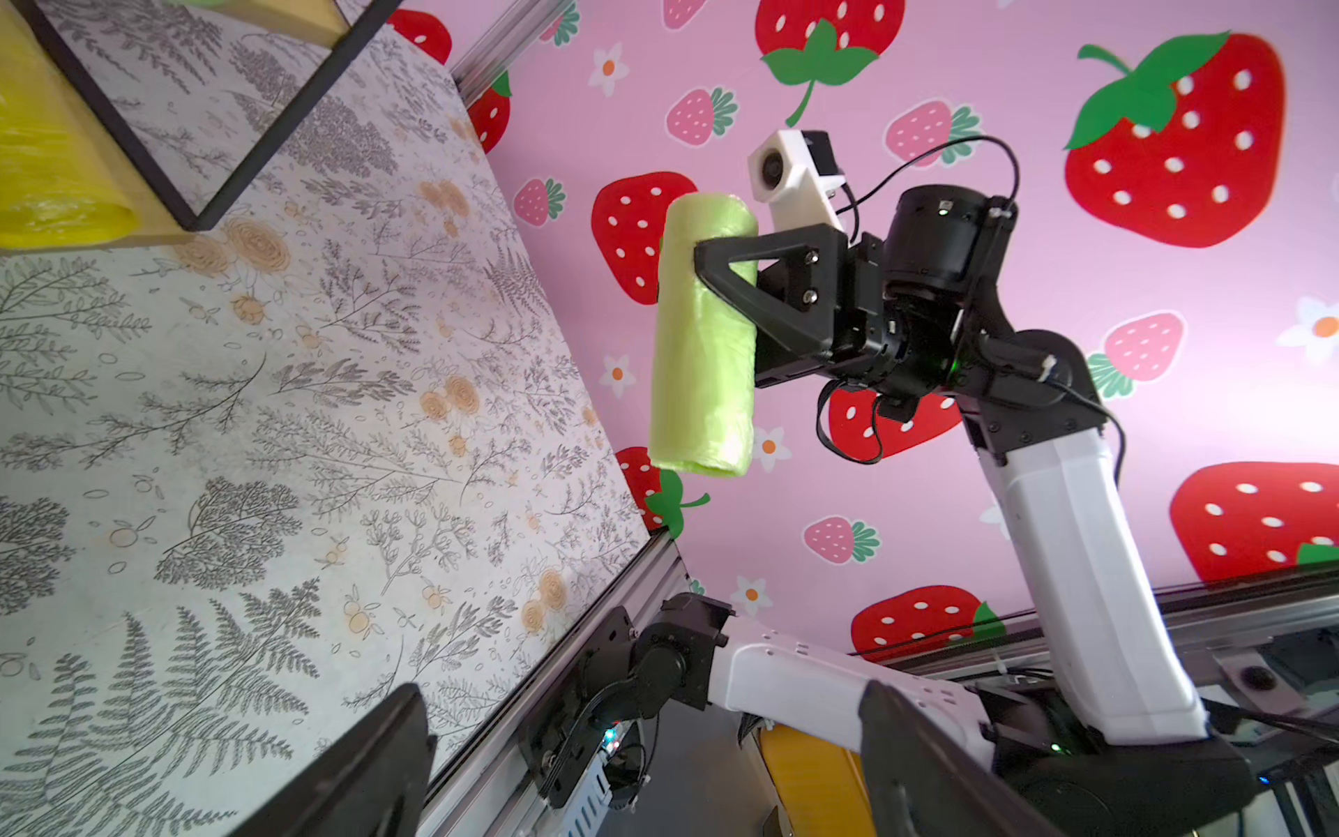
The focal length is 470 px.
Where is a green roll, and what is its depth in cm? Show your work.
Pixel: (704, 333)
Endpoints: (698, 474), (715, 194)
Apparent size = √((715 − 698)² + (474 − 194)²) = 281 px
Real size ≈ 14.1 cm
Distance = focal length × real size / apparent size = 470 × 14.1 / 281 = 23.6 cm
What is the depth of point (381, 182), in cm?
47.2
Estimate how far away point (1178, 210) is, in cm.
47.5
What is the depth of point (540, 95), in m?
0.690
